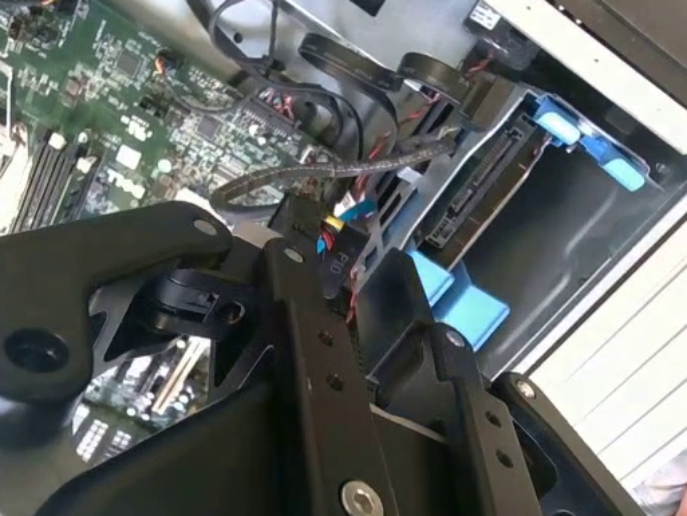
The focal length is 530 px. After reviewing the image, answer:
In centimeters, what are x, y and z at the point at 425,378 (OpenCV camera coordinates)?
(1.7, 2.5, 10.9)

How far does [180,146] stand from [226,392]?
266mm

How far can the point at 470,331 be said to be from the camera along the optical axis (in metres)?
0.23

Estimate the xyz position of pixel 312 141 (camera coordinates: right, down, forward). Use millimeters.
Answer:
(-19, -73, 333)

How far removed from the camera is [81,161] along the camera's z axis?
0.32 m

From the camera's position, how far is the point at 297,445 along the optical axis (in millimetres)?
69

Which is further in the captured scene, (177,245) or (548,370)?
(548,370)

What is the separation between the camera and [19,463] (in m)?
0.06

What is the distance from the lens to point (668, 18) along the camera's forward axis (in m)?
0.17

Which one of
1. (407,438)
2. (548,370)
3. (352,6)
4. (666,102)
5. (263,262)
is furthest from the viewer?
(548,370)

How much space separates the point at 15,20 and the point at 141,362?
0.24 metres

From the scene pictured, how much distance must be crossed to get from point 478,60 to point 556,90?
0.168 feet

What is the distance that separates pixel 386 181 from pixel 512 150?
9.7cm

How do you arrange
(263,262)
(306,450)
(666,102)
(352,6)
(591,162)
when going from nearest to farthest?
(306,450) → (263,262) → (666,102) → (352,6) → (591,162)

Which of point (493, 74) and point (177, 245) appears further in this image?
point (493, 74)

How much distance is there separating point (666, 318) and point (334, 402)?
1.356 ft

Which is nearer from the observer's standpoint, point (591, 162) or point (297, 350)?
point (297, 350)

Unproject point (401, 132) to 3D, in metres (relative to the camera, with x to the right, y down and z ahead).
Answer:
(0.029, -0.063, 0.267)

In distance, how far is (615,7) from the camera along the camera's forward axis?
165mm

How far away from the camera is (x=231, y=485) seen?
6.6cm

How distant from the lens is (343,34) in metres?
0.23

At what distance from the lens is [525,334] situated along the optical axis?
23.4 centimetres

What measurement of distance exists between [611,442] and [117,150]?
459mm
